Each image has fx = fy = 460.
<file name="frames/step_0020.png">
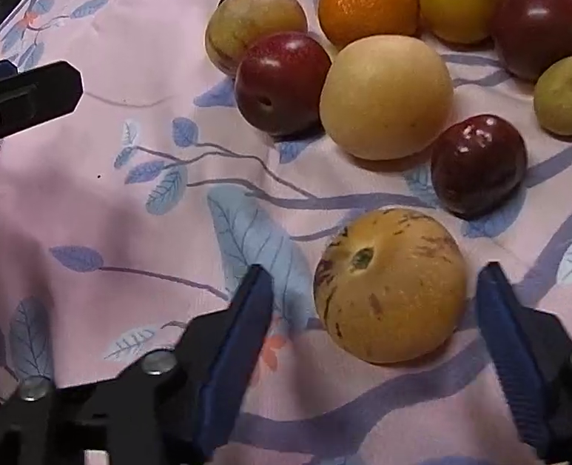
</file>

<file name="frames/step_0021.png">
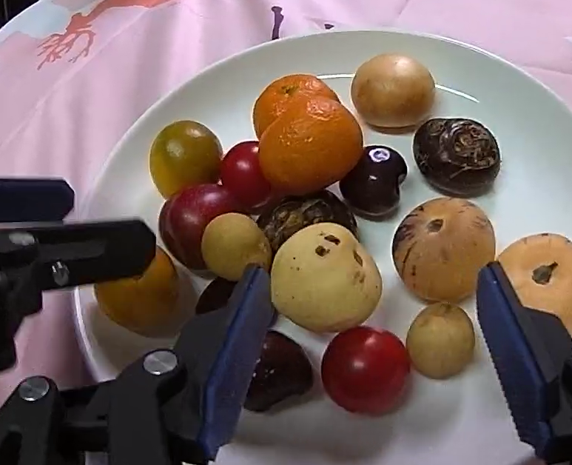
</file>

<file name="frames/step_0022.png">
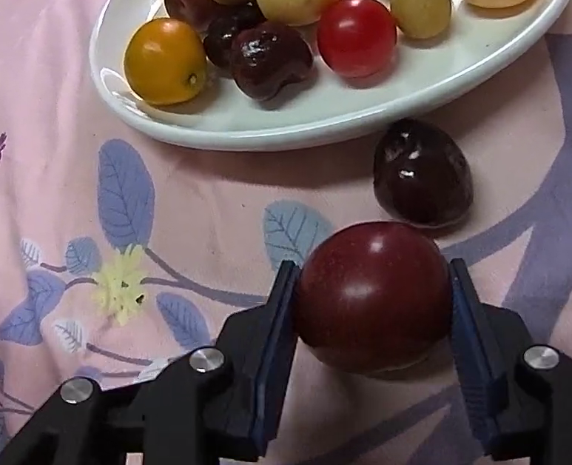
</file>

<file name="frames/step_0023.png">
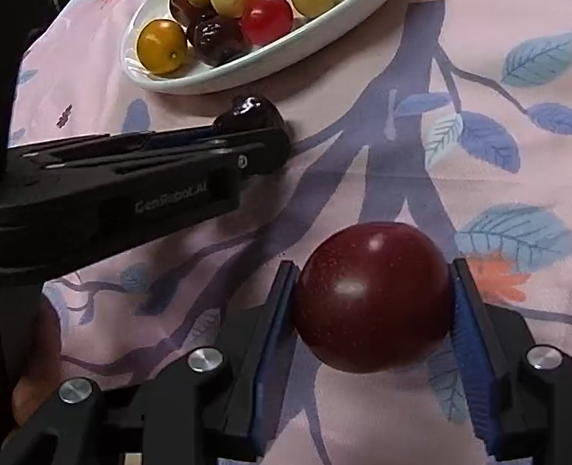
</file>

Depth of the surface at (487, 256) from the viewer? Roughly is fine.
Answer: 144 millimetres
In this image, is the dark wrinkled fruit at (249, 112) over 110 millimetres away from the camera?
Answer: yes
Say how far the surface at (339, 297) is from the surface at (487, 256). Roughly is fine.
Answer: 69 millimetres
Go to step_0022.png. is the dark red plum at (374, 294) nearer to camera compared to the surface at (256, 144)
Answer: yes
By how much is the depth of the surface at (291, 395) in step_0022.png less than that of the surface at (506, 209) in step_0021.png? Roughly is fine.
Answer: 65 millimetres
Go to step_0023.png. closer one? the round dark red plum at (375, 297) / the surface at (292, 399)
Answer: the round dark red plum at (375, 297)
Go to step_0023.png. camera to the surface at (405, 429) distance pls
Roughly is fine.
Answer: 131 millimetres
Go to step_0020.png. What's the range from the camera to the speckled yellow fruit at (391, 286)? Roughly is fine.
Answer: 106 millimetres
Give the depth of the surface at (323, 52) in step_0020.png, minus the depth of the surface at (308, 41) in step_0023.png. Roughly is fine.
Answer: -55 millimetres
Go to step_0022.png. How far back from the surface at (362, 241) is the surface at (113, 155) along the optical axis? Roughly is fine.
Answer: 103 millimetres
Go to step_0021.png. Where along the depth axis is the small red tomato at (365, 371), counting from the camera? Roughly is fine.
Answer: 151 millimetres
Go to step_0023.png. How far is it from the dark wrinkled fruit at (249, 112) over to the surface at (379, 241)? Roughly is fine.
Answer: 127 millimetres
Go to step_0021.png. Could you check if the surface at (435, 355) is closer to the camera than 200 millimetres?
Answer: yes
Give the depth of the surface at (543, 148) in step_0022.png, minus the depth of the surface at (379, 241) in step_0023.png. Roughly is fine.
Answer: 31 millimetres
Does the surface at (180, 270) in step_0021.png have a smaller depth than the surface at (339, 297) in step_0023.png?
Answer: no
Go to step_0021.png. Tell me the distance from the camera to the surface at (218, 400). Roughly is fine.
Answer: 83 millimetres
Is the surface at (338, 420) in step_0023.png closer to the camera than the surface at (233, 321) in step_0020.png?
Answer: no
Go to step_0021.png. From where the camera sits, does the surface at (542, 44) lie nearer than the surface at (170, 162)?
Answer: no
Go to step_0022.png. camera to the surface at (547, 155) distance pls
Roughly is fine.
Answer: 137 millimetres
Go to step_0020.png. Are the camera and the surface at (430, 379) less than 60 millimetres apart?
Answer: no
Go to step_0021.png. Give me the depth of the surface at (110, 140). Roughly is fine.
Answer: 295 millimetres
